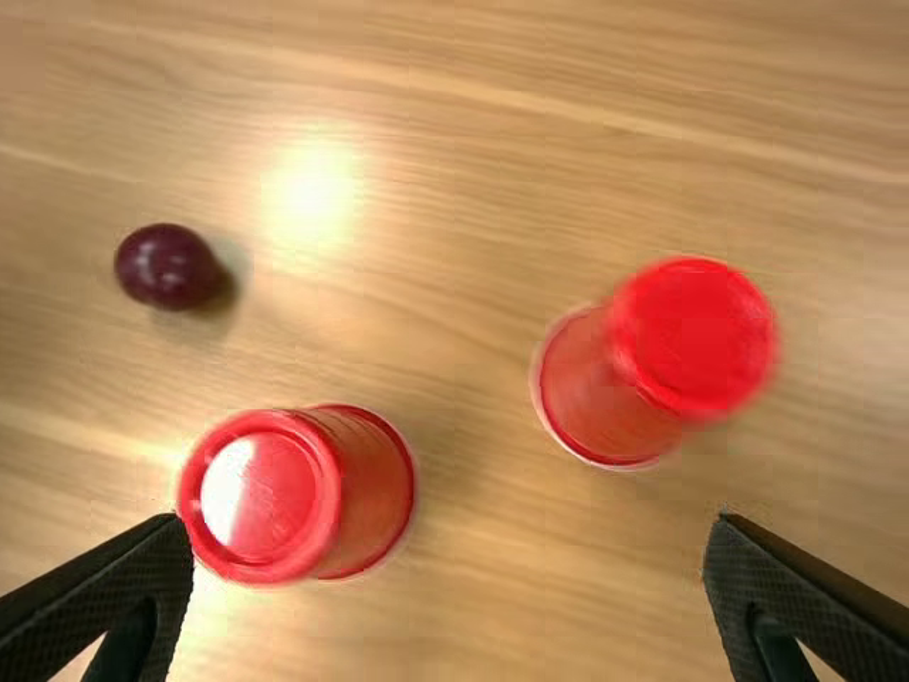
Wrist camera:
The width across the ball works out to 51 mm.
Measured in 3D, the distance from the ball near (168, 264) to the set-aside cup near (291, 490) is 171 mm.
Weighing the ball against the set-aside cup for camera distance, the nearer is the set-aside cup.
